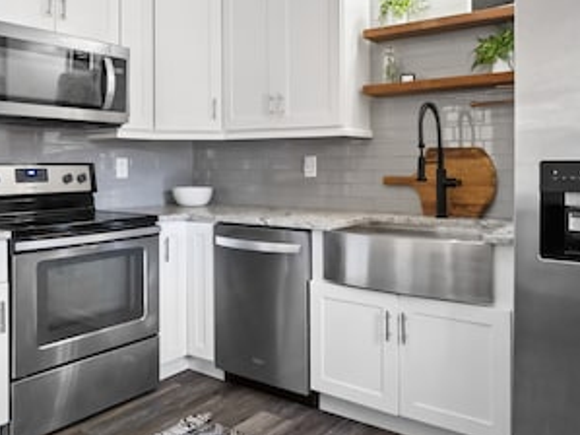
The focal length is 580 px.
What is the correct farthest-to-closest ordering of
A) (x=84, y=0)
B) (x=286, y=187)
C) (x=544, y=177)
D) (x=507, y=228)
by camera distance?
(x=286, y=187)
(x=84, y=0)
(x=507, y=228)
(x=544, y=177)

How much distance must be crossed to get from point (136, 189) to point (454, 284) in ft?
7.36

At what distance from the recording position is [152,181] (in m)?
3.85

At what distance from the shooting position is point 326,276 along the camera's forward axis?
2740 millimetres

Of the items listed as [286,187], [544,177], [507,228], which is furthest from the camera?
[286,187]

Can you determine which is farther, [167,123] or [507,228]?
[167,123]

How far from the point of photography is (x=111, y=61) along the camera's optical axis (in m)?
3.09

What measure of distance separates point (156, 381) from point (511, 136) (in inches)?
86.5

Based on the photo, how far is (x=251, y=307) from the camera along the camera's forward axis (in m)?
3.01

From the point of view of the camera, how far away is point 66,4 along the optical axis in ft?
9.63

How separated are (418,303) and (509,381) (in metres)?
0.45

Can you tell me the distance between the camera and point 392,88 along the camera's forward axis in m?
2.97

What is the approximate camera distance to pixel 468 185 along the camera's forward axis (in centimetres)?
287

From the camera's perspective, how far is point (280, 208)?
3559 mm

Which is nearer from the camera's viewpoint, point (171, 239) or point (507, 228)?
point (507, 228)

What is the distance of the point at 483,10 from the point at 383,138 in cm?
86

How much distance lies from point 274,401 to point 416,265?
1.11 metres

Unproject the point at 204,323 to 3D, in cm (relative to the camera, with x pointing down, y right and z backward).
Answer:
(57, -46, -324)

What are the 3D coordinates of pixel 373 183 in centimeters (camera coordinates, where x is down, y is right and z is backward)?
(-20, 48, -325)

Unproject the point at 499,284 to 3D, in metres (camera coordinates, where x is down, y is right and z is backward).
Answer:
(0.25, 0.82, -2.22)

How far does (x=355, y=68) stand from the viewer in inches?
120

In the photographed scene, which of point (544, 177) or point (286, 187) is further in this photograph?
point (286, 187)

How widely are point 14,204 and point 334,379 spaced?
1843 mm
